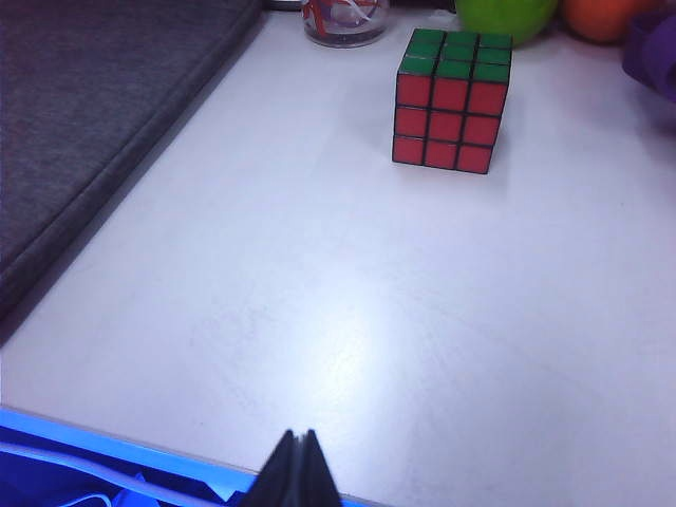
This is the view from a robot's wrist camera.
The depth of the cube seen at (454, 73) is 251 mm.
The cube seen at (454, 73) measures 57 mm across.
